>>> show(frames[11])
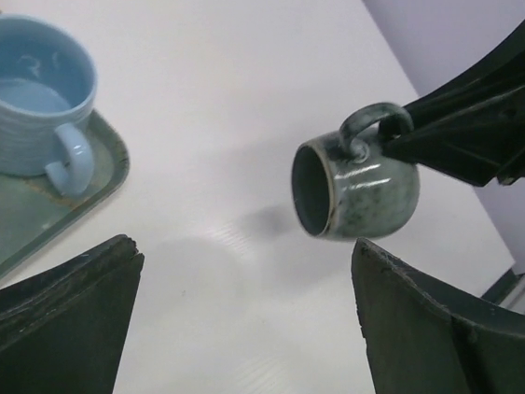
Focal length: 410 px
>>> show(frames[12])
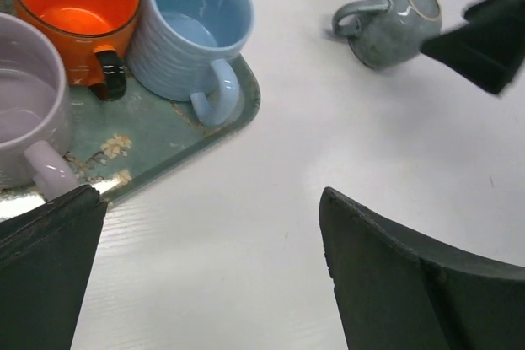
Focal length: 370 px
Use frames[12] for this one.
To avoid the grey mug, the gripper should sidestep left.
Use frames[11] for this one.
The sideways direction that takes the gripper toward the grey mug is right.
